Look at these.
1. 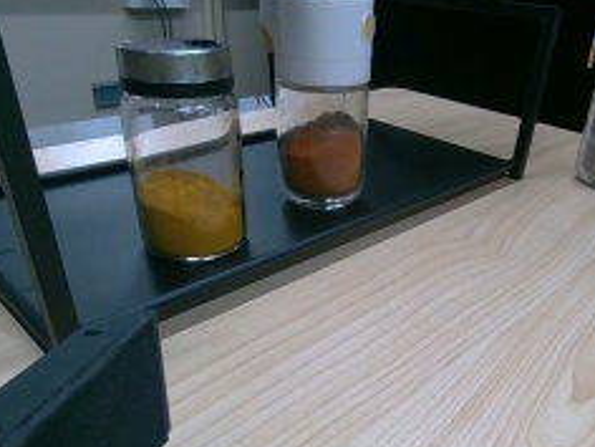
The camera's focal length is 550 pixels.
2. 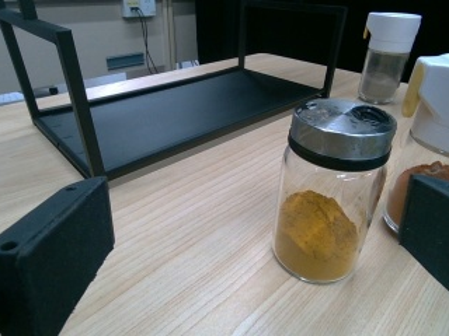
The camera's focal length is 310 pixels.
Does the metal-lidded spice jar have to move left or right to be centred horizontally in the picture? left
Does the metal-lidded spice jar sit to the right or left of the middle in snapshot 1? left
